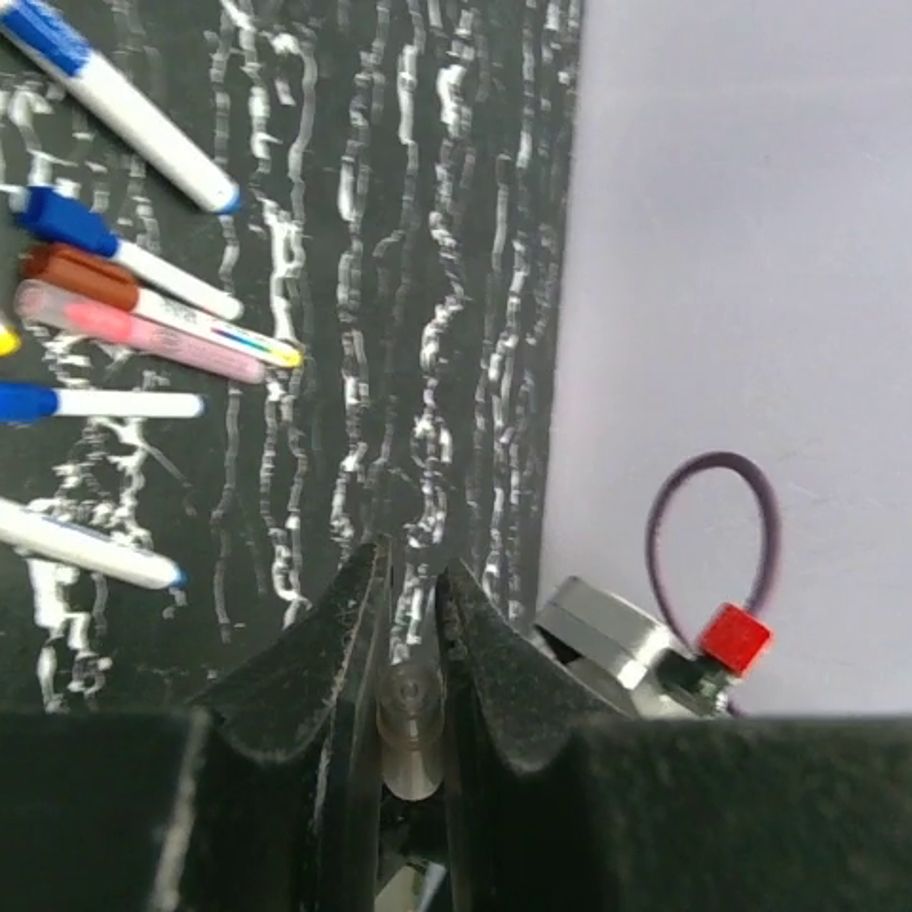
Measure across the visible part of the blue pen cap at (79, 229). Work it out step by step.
Actual size ≈ 3.3 cm
Endpoints: (23, 203), (119, 248)
Size in pixels = √((119 - 23)² + (248 - 203)²) = 106 px
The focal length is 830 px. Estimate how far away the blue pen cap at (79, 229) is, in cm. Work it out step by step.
Depth = focal length × actual size / size in pixels = 830 × 3.3 / 106 = 25.8 cm
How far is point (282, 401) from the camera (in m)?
0.391
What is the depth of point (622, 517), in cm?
77.1
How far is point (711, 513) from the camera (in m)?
0.733
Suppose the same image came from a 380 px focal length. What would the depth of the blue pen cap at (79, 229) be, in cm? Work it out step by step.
Depth = focal length × actual size / size in pixels = 380 × 3.3 / 106 = 11.8 cm
